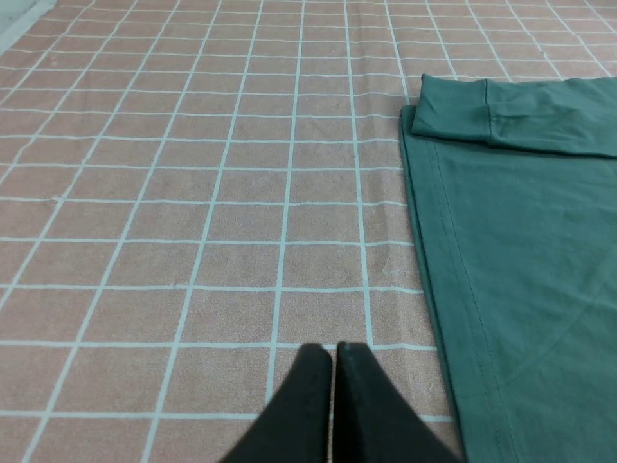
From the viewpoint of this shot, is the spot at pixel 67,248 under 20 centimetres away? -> no
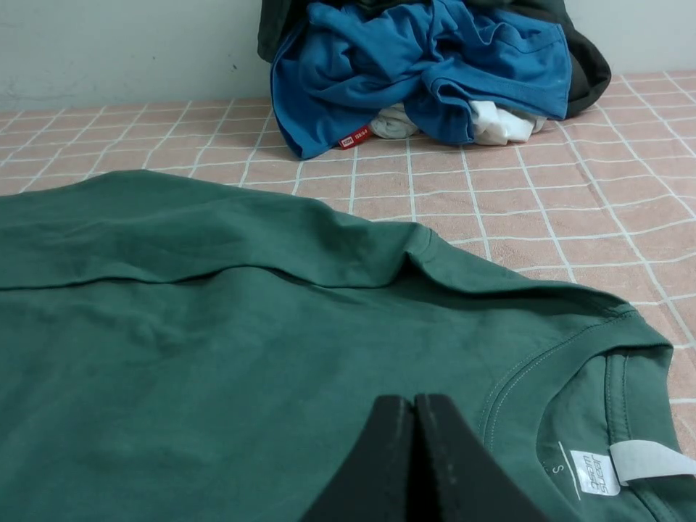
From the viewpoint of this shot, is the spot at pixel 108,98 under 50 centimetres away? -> no
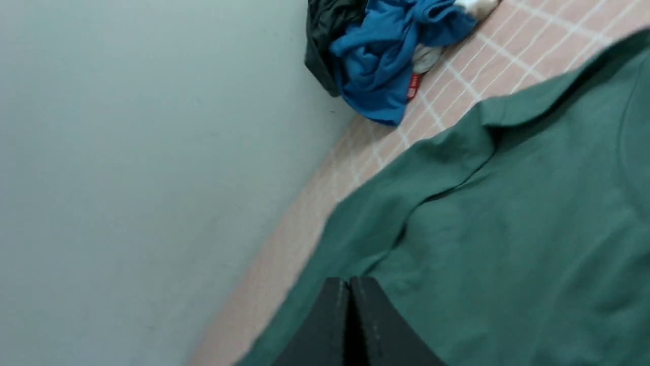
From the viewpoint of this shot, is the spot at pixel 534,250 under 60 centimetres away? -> yes
